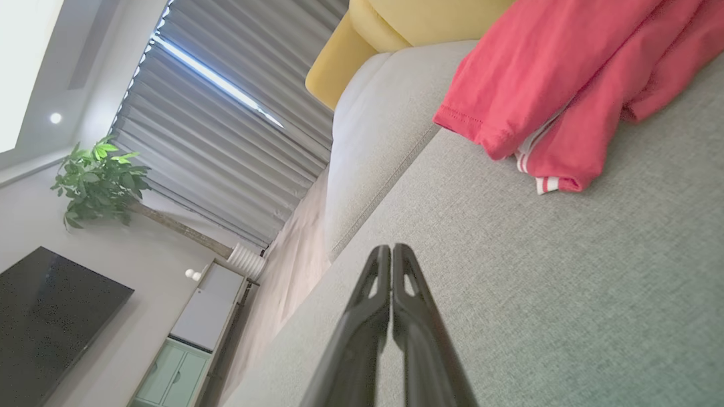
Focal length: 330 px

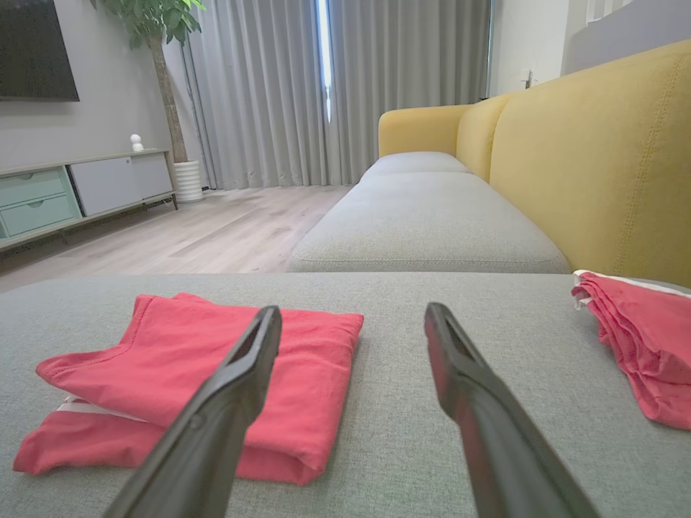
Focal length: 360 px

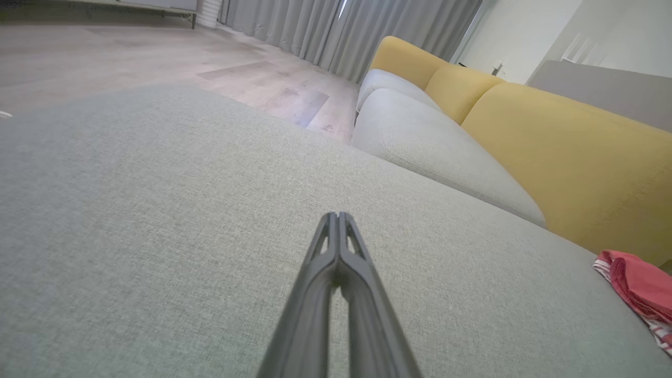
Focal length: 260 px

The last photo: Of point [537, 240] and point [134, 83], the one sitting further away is point [134, 83].
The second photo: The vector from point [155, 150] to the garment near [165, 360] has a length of 10ft.
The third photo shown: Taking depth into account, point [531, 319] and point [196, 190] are 1ft apart.
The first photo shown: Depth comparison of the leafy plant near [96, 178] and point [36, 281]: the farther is the leafy plant near [96, 178].
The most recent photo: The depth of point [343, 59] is 11ft.
